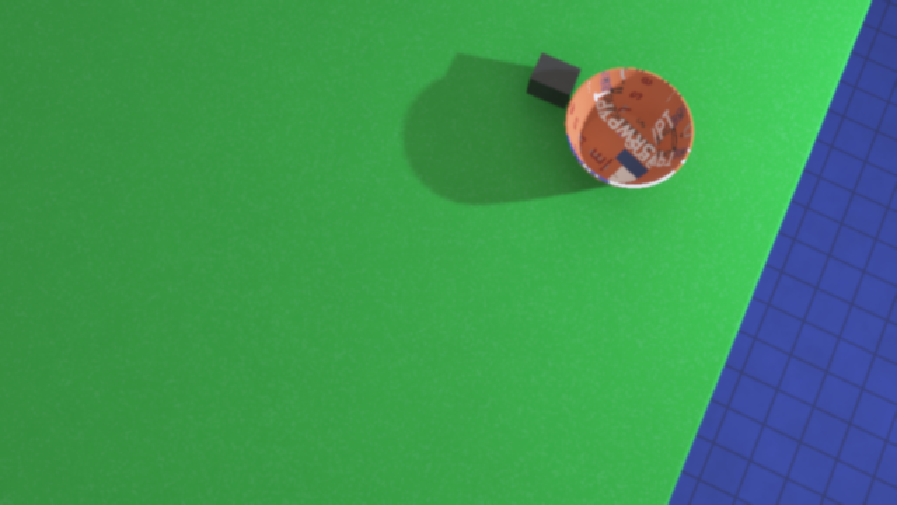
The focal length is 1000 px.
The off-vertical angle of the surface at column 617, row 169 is 90°.
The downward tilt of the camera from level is 74°.
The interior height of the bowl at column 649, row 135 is 3.6cm.
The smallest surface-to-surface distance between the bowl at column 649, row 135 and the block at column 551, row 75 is 1.0cm.
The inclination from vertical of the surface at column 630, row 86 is 22°.
